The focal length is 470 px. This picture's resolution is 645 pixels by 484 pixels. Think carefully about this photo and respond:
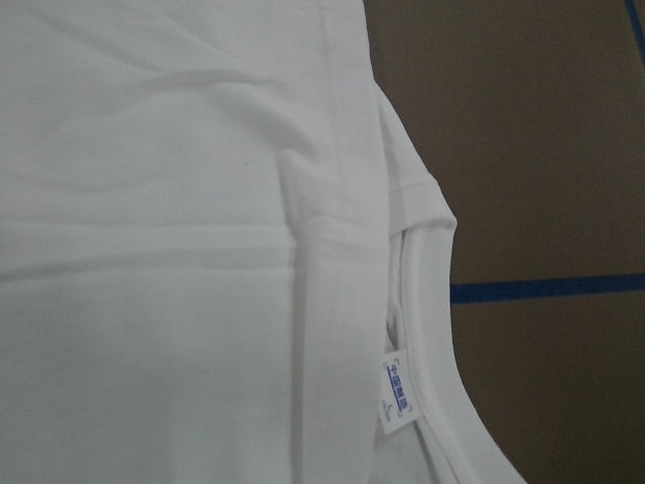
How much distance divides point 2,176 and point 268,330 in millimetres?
117

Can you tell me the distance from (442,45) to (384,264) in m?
0.14

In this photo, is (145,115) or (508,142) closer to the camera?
(145,115)

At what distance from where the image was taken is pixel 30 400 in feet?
0.52

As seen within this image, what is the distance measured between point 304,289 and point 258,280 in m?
0.02

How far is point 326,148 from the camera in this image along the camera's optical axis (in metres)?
0.23

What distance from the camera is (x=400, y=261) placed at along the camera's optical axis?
22.5 centimetres

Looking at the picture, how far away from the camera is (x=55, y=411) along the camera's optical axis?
159 mm

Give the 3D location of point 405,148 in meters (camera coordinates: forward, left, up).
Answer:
(0.243, -0.043, 0.048)

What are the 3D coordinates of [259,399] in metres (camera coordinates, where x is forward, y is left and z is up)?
(0.182, 0.025, -0.062)

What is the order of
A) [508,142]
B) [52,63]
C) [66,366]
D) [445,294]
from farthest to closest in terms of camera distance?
[508,142]
[445,294]
[52,63]
[66,366]

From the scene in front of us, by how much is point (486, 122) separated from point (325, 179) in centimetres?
11.3

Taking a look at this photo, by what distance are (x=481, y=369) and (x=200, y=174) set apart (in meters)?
0.16

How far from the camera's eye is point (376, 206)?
0.23 metres

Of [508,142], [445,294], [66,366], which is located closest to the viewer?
[66,366]

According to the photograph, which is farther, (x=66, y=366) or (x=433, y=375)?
(x=433, y=375)

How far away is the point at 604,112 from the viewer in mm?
310

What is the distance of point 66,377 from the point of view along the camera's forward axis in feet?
0.54

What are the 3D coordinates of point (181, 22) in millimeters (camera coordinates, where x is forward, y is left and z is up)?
(220, 67, 103)

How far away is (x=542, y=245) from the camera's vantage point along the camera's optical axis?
0.26 m

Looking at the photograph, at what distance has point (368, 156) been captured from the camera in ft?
0.77

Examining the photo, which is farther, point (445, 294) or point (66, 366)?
point (445, 294)

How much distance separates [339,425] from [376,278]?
0.216 feet
